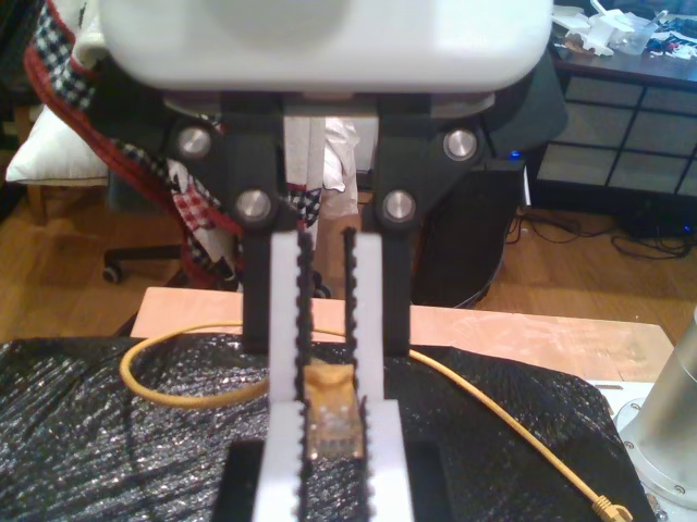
Q1. For this image, determine the depth of the spot at [86, 484]. In cm, please.
A1. 44.3 centimeters

Q2. For this image, determine the depth of the spot at [235, 183]. In cm, please.
A2. 13.6 centimeters

Q3. For this image, determine the depth of the spot at [333, 22]. In cm, please.
A3. 11.5 centimeters

